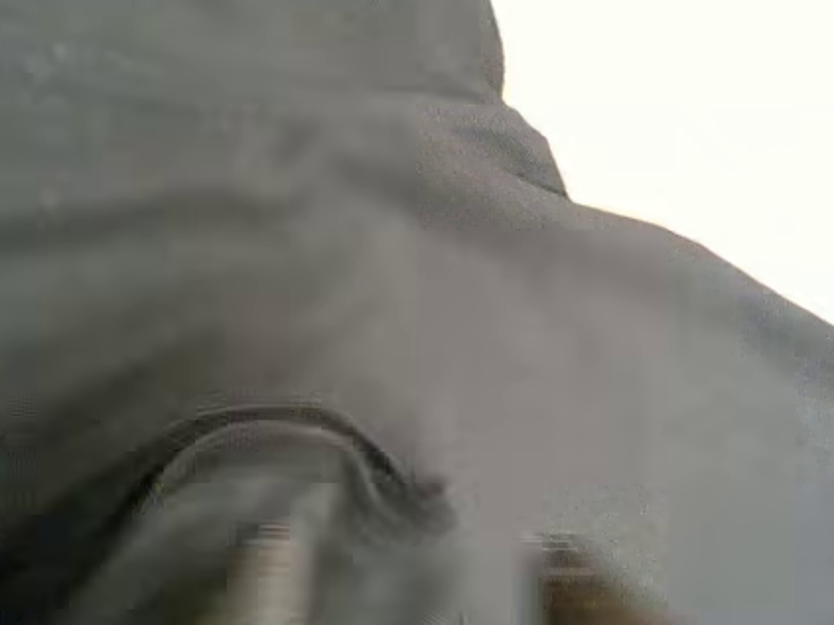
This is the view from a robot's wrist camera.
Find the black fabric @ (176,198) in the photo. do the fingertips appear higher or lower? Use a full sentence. In the photo, the fingertips appear lower than the black fabric @ (176,198).
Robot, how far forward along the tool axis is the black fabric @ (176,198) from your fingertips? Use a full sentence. The gripper's remaining advance to be level with the black fabric @ (176,198) is 9.4cm.
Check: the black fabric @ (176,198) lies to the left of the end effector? Yes.
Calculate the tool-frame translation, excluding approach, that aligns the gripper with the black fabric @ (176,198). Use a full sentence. The alignment correction needed for the black fabric @ (176,198) in the tool frame is 6.3cm to the left and 3.1cm up.
